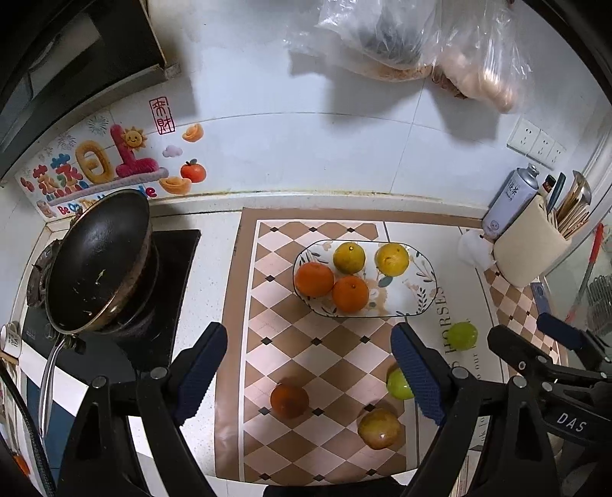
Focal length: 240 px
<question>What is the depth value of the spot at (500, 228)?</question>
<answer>0.472 meters</answer>
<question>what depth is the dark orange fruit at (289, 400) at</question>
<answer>0.281 meters</answer>
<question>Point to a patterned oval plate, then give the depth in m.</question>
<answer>(414, 296), 0.412 meters</answer>
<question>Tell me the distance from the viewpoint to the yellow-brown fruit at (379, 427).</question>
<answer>0.250 meters</answer>
